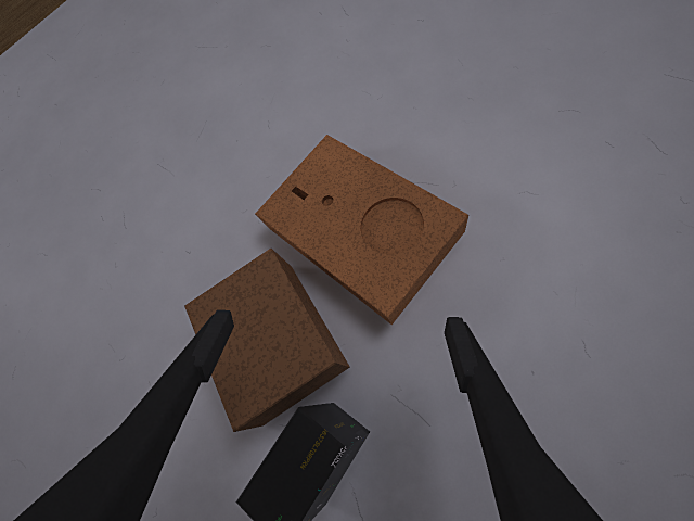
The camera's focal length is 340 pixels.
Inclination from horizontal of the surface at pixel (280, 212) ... 0°
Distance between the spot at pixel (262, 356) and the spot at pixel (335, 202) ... 4 in
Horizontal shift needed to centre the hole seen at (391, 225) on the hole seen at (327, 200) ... 2 in
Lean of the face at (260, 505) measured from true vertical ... 90°
